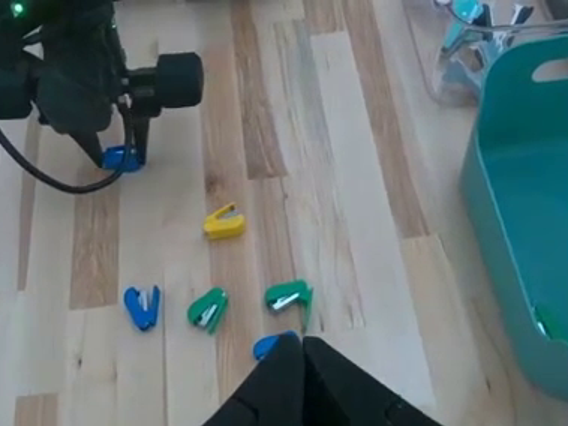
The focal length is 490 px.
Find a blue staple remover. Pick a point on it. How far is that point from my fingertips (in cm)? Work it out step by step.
Where the fingertips would meet: pixel (303, 355), depth ≈ 10.9 cm
Blue staple remover: pixel (140, 305), depth ≈ 42.7 cm
Forward = object depth − fingertip depth = 42.7 − 10.9 = 31.8 cm
Right of the fingertips ≈ -11.2 cm
Down from the fingertips ≈ 1.0 cm
Straight-line distance = √(forward² + right² + down²) = √(31.8² + (-11.2)² + 1.0²) = 33.7 cm
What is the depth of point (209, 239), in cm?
46.4
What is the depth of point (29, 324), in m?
0.445
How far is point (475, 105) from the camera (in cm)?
49.9
